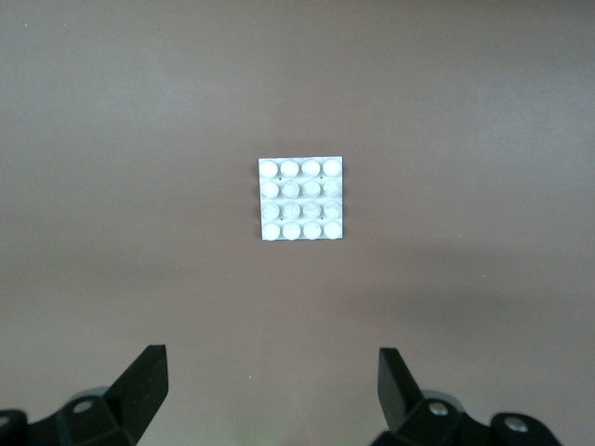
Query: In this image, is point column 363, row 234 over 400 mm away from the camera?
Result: Yep
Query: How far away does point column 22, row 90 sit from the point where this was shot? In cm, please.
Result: 54.5 cm
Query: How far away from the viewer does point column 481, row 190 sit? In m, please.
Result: 0.552 m
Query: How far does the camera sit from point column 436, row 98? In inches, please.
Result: 20.9 in
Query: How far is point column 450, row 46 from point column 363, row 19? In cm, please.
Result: 13.1 cm
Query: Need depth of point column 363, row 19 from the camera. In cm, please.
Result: 51.3 cm
